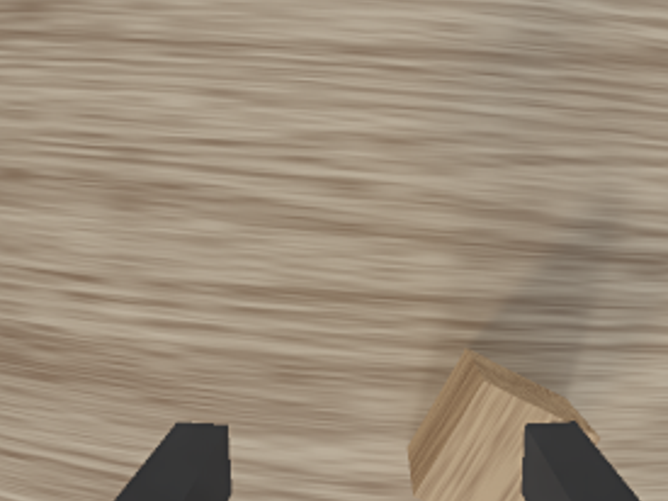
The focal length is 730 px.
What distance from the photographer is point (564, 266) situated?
0.179 metres

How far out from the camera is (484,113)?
6.93 inches

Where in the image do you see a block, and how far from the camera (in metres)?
(484, 446), 0.153 metres

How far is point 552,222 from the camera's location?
178 mm

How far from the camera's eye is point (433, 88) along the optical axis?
176 millimetres

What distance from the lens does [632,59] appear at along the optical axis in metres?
0.172
